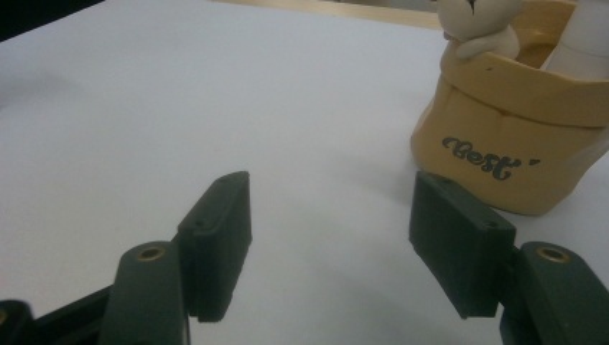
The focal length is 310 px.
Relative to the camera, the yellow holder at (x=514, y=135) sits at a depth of 13 cm.
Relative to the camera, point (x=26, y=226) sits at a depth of 19 cm.
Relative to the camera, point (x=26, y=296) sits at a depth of 15 cm.
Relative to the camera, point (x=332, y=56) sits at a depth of 30 cm.
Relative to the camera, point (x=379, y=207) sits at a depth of 17 cm.
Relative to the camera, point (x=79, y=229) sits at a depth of 18 cm.
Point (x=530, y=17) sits 15 cm from the camera.
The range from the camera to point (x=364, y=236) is 16 cm.
